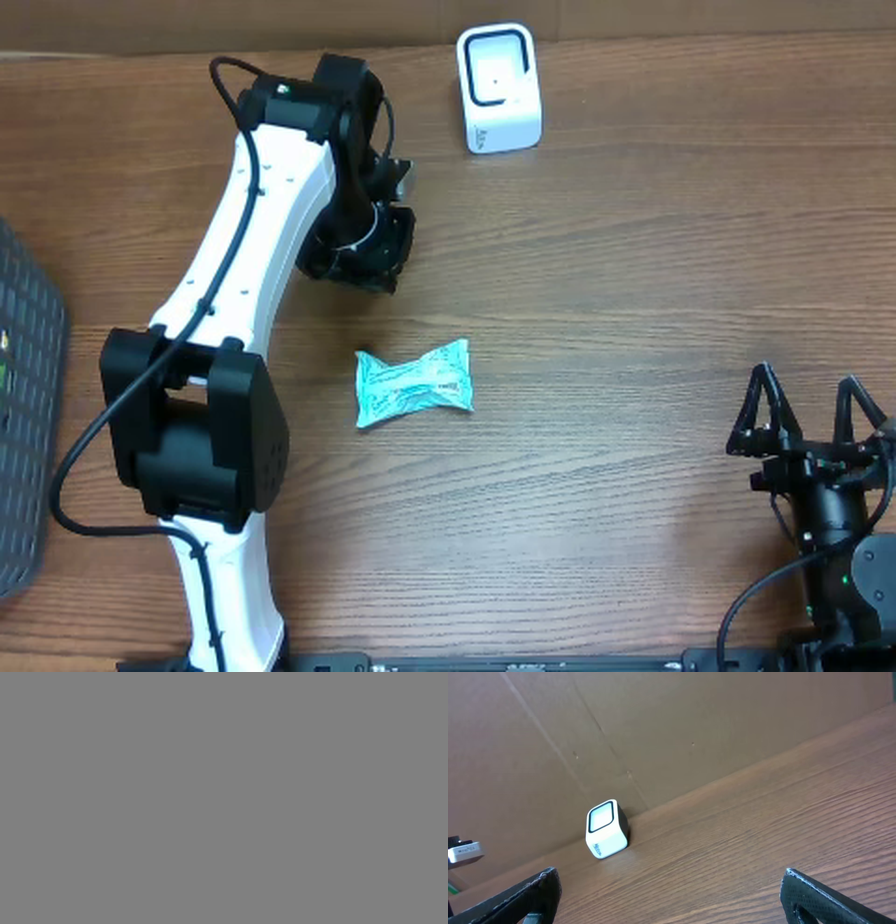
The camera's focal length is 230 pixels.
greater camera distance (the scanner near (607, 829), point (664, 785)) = Point (664, 785)
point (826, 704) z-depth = 549mm
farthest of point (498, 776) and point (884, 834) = Point (498, 776)
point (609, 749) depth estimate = 613mm
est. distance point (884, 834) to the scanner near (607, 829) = 484mm
